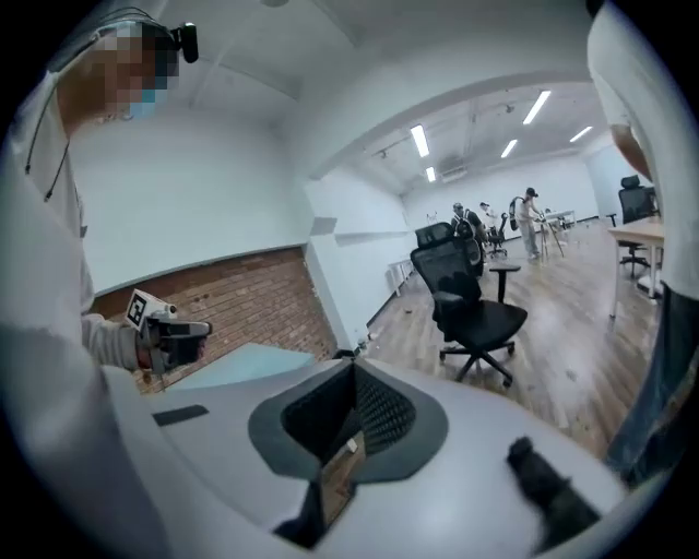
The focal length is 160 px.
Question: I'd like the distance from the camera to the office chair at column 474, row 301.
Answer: 3.8 ft

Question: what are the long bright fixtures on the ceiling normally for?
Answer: they're used to light up the room.

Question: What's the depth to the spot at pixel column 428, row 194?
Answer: 19.0 ft

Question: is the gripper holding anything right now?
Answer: no, it doesn't look like it's gripping anything.

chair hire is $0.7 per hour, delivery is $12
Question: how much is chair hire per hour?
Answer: $0.7 per hour

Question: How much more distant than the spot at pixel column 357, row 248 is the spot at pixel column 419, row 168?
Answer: 6.1 ft

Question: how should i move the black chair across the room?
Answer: hold it by the backrest and roll it gently on its wheels.

